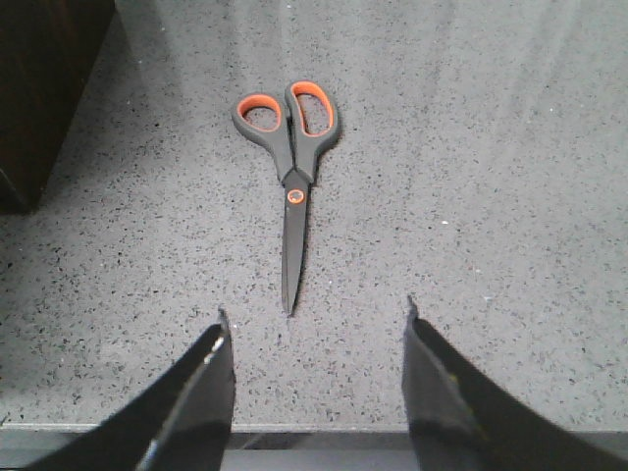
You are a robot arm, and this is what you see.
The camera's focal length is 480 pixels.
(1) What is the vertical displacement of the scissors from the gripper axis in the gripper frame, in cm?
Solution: up by 0.4
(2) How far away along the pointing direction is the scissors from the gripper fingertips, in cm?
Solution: 23.4
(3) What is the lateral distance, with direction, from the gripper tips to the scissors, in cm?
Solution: left by 1.3
